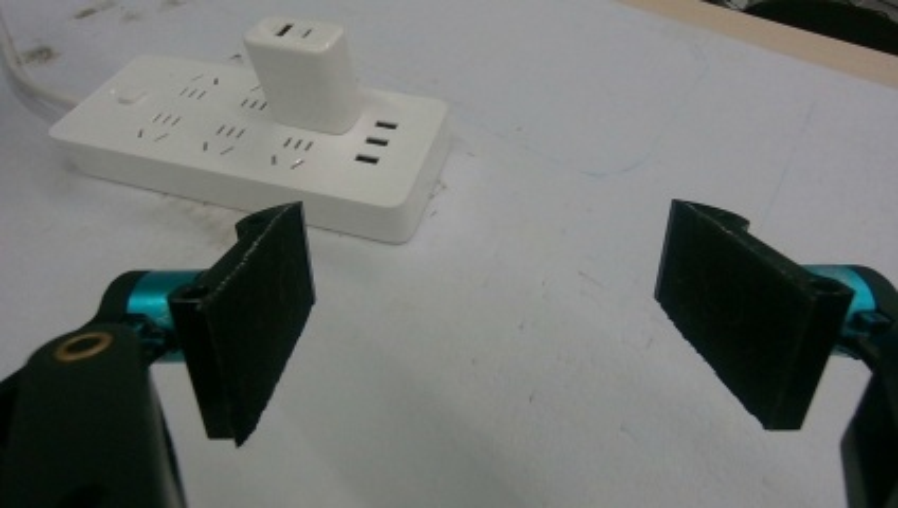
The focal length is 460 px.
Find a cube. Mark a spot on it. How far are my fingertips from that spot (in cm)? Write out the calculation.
Where the fingertips would meet: at (484, 280), depth ≈ 11.2 cm
Cube: at (301, 73), depth ≈ 22.2 cm
Ahead = object depth − fingertip depth = 22.2 − 11.2 = 11.0 cm
Right of the fingertips ≈ -8.0 cm
Down from the fingertips ≈ -9.4 cm
Total distance = √(ahead² + right² + down²) = √(11.0² + (-8.0)² + (-9.4)²) = 16.5 cm
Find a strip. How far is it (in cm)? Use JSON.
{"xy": [212, 136], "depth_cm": 25.1}
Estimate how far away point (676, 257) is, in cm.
10.1
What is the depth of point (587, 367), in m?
0.20
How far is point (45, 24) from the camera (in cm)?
38.6
